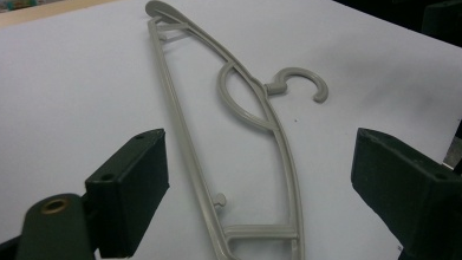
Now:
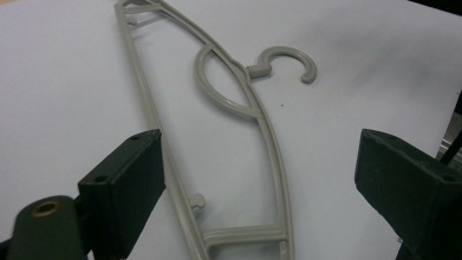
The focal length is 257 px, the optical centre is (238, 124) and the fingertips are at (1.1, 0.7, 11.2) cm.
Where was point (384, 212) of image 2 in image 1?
[380, 211]
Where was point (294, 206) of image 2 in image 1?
[305, 210]
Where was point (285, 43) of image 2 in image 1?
[300, 64]
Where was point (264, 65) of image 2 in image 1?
[280, 83]
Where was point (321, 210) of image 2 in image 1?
[329, 216]
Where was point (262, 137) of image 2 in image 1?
[277, 148]
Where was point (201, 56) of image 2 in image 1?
[223, 72]
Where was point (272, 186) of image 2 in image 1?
[285, 191]
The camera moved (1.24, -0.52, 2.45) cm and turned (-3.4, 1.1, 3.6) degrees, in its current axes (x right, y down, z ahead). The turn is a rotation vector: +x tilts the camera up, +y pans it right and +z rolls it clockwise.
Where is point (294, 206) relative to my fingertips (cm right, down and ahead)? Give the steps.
In image 1: (305, 210)
Lens distortion: small
With the camera's turn undone = (305, 210) rotated by (3.4, -1.1, -3.6) degrees = (303, 189)
Shift in y = 189 − 206 = -17 px
Pixels from centre = 189 − 124 = 65 px
Depth = (focal length × move down − pixels from centre × move ahead) ÷ shift = (257 × (-0.52) − 65 × 2.45) ÷ (-17) = (-133.64 − 159.25) ÷ (-17) = -292.89 ÷ (-17) = 17.2 cm
Right of the camera = (x − centre x) × depth ÷ focal length = (294 − 238) × 17.2 ÷ 257 = 3.7 cm
Down from the camera = (y − centre y) × depth ÷ focal length = (206 − 124) × 17.2 ÷ 257 = 5.5 cm
From the fingertips = (right, down, depth) − fingertips = (3.7, 5.5, 17.2) − (1.1, 0.7, 11.2) = (2.6, 4.8, 6.0) cm
Is that point where the fingertips would close? no
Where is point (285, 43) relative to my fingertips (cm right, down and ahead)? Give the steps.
In image 1: (300, 64)
Lens distortion: small
With the camera's turn undone = (300, 64) rotated by (3.4, -1.1, -3.6) degrees = (291, 44)
Shift in x = 291 − 285 = 6 px, too small to triangulate
Depth by eye ≈ 31.0 cm
Right of the camera = (x − centre x) × depth ÷ focal length = (285 − 238) × 31.0 ÷ 257 = 5.7 cm
Down from the camera = (y − centre y) × depth ÷ focal length = (43 − 124) × 31.0 ÷ 257 = -9.8 cm
From the fingertips = (right, down, depth) − fingertips = (5.7, -9.8, 31.0) − (1.1, 0.7, 11.2) = (4.6, -10.5, 19.8) cm
Is that point where the fingertips would close? no
